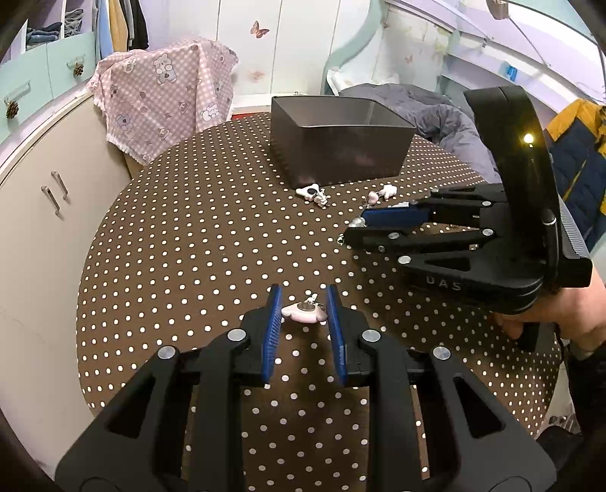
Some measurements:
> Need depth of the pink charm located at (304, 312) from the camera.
approximately 12.4cm
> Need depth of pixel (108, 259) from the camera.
approximately 14.6cm
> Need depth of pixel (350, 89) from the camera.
approximately 126.6cm
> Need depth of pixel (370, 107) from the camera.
approximately 27.3cm
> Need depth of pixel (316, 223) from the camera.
approximately 19.8cm
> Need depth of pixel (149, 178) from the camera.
approximately 21.8cm
